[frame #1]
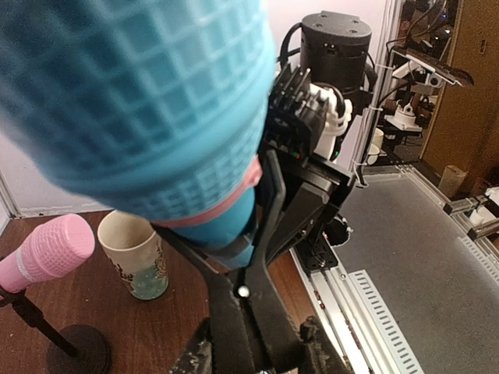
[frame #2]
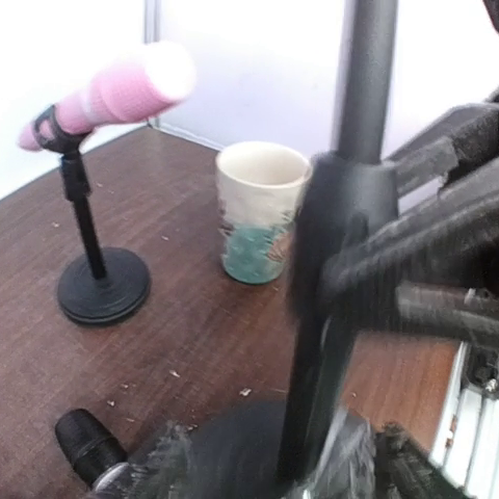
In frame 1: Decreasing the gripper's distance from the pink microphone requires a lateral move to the left.
